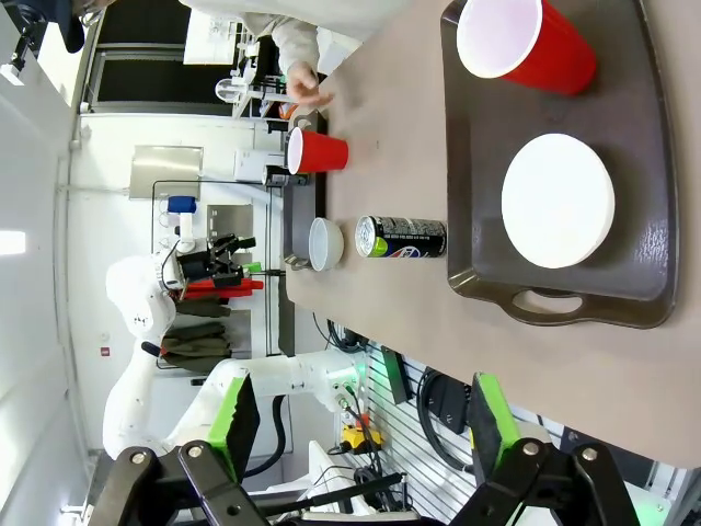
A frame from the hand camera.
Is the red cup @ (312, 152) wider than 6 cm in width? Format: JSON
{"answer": true}

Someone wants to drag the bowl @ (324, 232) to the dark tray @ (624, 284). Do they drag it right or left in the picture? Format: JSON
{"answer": "right"}

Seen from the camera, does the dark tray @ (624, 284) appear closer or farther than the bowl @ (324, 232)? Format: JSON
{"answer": "closer"}

